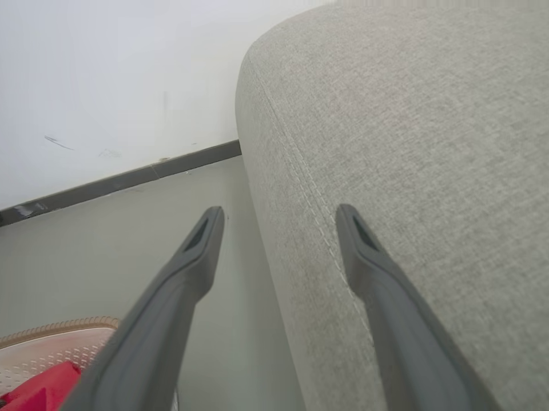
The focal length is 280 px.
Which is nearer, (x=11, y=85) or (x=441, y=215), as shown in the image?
(x=441, y=215)

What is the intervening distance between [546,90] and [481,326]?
4.47 inches

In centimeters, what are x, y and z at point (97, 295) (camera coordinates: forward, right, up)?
(54.5, -35.1, -18.0)

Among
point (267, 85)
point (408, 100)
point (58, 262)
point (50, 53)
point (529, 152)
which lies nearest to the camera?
point (529, 152)

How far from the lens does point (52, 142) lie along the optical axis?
627 mm

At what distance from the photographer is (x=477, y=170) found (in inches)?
4.51

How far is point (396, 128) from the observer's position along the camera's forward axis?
144 millimetres

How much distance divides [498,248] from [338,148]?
0.086m

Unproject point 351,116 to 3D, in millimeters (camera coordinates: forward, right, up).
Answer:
(164, 44, 51)

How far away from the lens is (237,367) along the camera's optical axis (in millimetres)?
422

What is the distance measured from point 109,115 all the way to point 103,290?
38.1 centimetres

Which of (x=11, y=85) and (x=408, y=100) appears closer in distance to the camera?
(x=408, y=100)

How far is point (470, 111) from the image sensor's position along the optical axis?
0.132 meters

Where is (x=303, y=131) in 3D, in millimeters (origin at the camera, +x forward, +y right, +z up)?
(183, 19, 48)

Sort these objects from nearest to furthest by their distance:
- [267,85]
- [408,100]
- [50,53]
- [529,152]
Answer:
1. [529,152]
2. [408,100]
3. [267,85]
4. [50,53]

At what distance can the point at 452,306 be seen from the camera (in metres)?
0.096

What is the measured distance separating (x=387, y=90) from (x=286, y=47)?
13.5 centimetres

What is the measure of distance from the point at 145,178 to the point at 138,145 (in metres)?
0.099

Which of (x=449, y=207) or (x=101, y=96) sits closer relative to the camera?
(x=449, y=207)

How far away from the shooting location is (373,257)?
0.271 feet

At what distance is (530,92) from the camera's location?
0.129 metres

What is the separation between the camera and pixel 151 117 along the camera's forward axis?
2.116ft

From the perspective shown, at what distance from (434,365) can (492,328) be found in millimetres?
47
